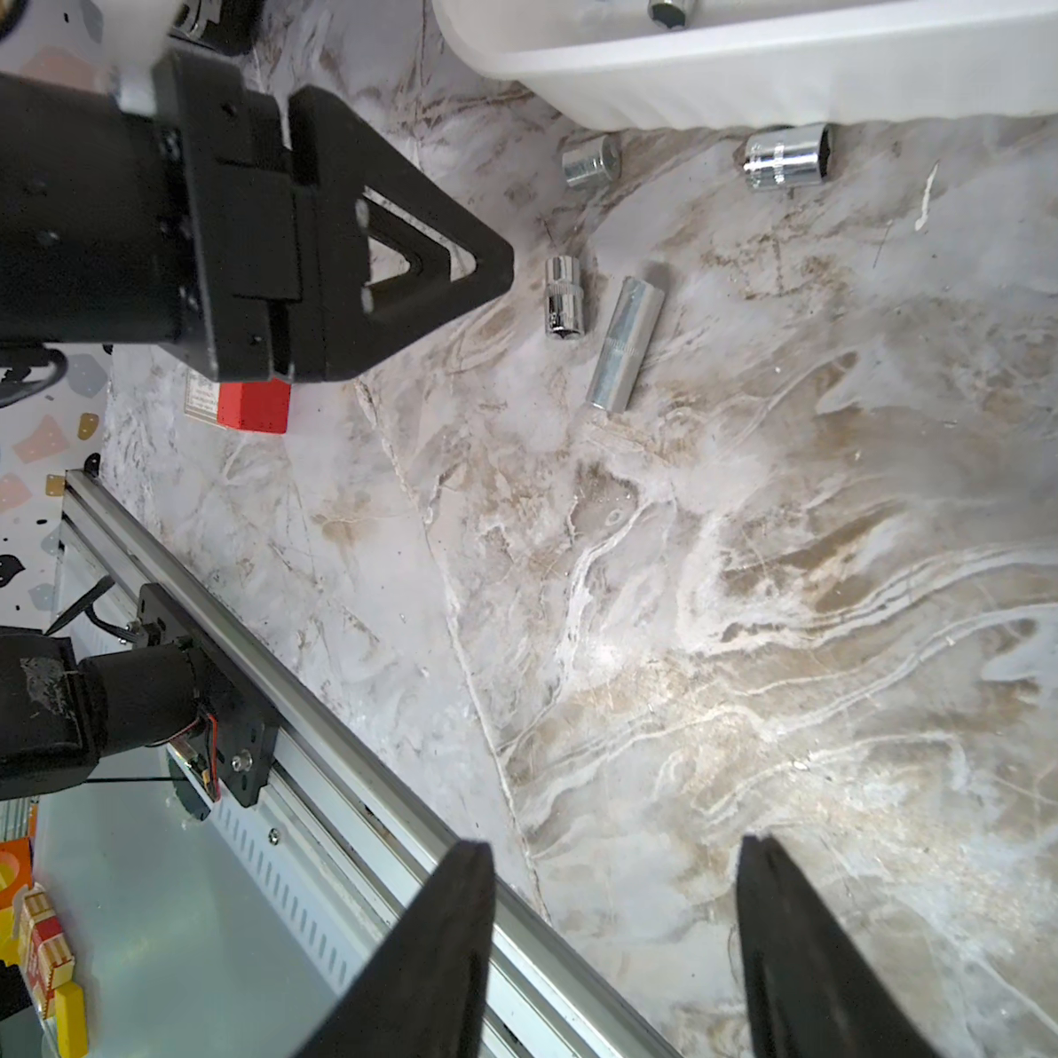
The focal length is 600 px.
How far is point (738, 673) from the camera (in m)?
0.226
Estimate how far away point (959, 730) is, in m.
0.188
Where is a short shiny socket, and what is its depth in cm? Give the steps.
Location: (786, 157)
Endpoints: (744, 162), (830, 152)
Size in pixels = √((830 - 744)² + (162 - 152)²) = 87 px
Physical size ≈ 2.8 cm
Distance from the camera = focal length × physical size / size in pixels = 600 × 2.8 / 87 = 19.3 cm
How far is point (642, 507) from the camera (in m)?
0.247
